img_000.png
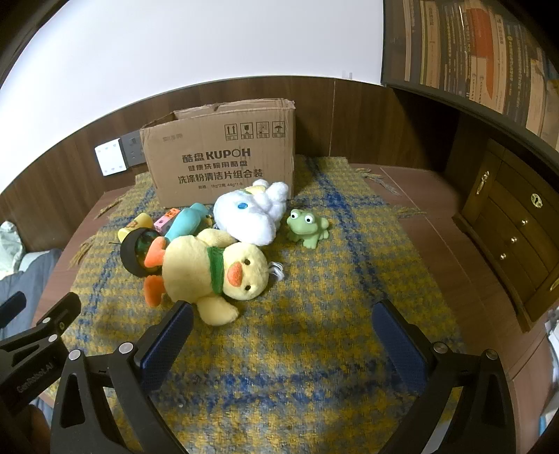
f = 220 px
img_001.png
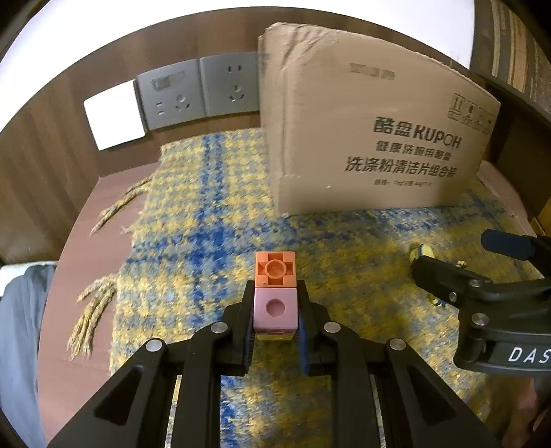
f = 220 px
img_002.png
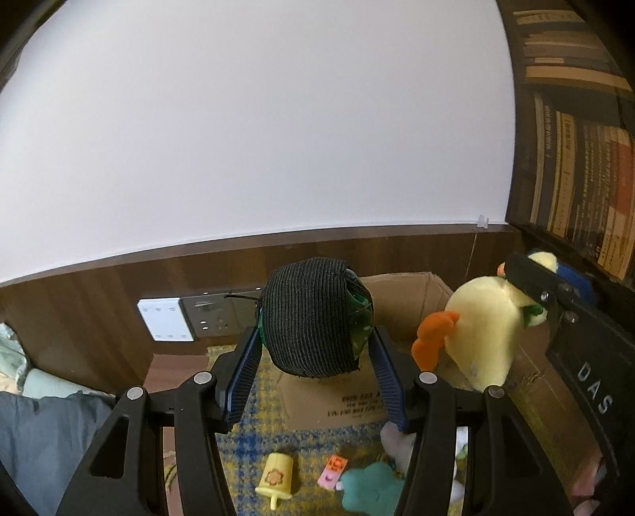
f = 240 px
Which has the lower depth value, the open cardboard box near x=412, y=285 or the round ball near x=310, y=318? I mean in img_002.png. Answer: round ball
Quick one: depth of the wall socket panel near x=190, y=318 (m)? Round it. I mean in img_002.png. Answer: 0.36
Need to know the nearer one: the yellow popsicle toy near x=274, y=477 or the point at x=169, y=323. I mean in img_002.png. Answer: yellow popsicle toy near x=274, y=477
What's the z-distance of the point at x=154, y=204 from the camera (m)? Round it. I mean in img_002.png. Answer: 0.31
